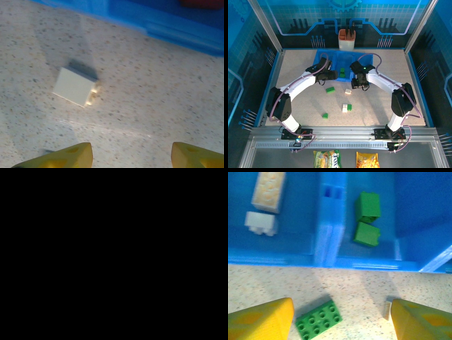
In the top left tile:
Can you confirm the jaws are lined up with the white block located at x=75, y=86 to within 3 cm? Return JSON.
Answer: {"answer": false}
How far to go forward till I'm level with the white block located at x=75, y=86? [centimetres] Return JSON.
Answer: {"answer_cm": 8.4}
